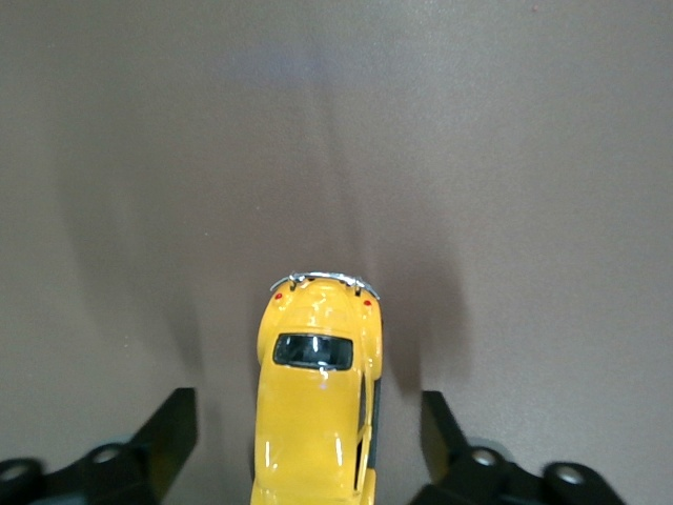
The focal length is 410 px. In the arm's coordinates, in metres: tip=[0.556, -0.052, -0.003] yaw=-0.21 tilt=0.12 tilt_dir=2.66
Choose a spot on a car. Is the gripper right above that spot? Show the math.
Car: at (315, 410)
Going straight down, the gripper lands at: (312, 402)
Error right in the picture ≈ 0.009 m
Error up in the picture ≈ 0.015 m
Picture right, in the arm's axes = (cos(yaw), sin(yaw)) = (cos(-0.21), sin(-0.21)) = (0.978, -0.208)
Picture up, in the arm's axes = (-sin(yaw), cos(yaw)) = (0.208, 0.978)
Move = error right × picture right + error up × picture up = 0.009 × (0.978, -0.208) + 0.015 × (0.208, 0.978) = (0.012, 0.013) m
New position = tip + move = (0.556, -0.052) + (0.012, 0.013) = (0.568, -0.039) m
Distance to move = √(0.012² + 0.013²) = 0.018 m
Lined up (within 0.02 m)? 0.018 < 0.02, so yes
